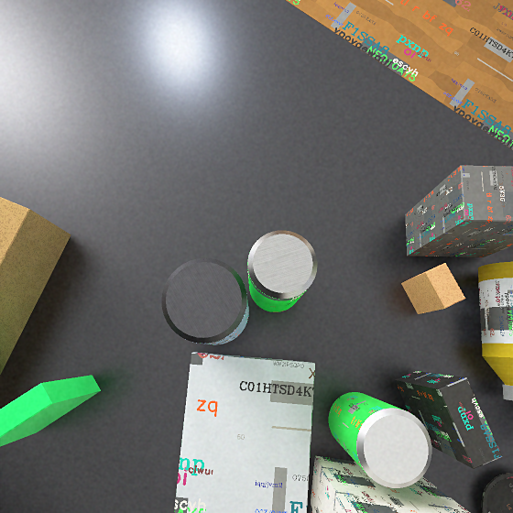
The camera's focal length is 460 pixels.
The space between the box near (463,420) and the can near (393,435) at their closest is 25 mm.
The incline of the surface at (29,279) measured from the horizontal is 90 deg.
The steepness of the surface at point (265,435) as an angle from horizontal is 0 deg.
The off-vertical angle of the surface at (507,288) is 50 deg.
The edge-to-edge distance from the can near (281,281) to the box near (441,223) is 116 mm.
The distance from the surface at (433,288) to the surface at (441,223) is 57 mm.
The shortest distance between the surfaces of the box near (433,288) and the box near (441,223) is 20 mm.
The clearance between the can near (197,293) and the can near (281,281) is 6 mm.
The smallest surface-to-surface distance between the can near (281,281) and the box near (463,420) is 124 mm.
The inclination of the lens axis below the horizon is 79 deg.
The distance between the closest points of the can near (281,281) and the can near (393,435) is 99 mm.
